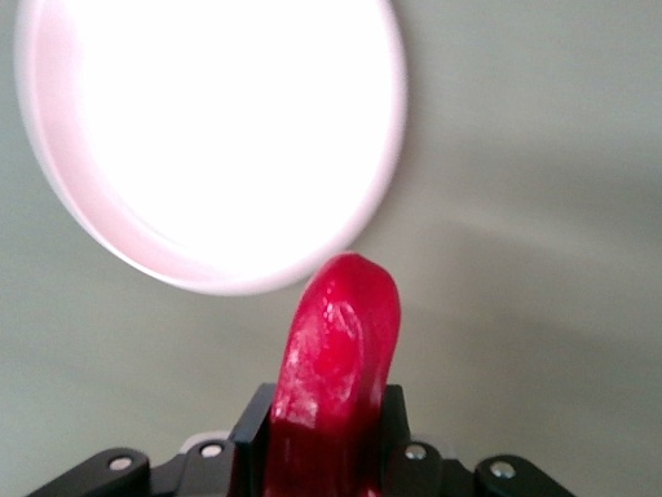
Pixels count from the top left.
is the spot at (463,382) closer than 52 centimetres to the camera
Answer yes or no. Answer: yes
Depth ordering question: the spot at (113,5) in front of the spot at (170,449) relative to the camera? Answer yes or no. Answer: yes
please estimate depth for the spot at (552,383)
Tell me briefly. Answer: 24.8 centimetres, roughly.
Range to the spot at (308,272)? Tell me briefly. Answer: Somewhere near 26.1 centimetres.
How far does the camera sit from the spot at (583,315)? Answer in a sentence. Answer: The camera is 23.6 centimetres from the spot at (583,315).
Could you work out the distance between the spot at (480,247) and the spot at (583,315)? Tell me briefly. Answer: Best guess: 5.9 centimetres.
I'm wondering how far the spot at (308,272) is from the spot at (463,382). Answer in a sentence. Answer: I'd say 10.0 centimetres.
